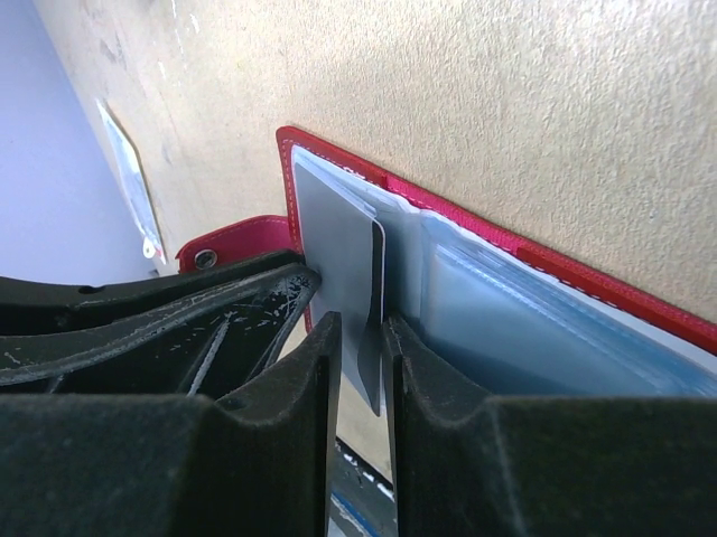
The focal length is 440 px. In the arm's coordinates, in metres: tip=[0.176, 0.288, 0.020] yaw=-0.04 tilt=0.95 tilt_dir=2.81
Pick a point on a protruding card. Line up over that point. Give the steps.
Protruding card: at (342, 241)
Going straight down, the gripper lands at: (368, 317)
Offset right in the picture ≈ -0.014 m
Offset up in the picture ≈ 0.023 m
Picture right, in the arm's axes = (cos(yaw), sin(yaw)) = (cos(-0.04), sin(-0.04)) = (0.999, -0.040)
Picture up, in the arm's axes = (-sin(yaw), cos(yaw)) = (0.040, 0.999)
Move = offset right × picture right + offset up × picture up = -0.014 × (0.999, -0.040) + 0.023 × (0.040, 0.999) = (-0.013, 0.024) m
Target = tip + move = (0.176, 0.288) + (-0.013, 0.024) = (0.163, 0.312) m
Length of the move = √((-0.013)² + 0.024²) = 0.027 m
Already lined up (within 0.02 m)? 0.027 ≥ 0.02, so no
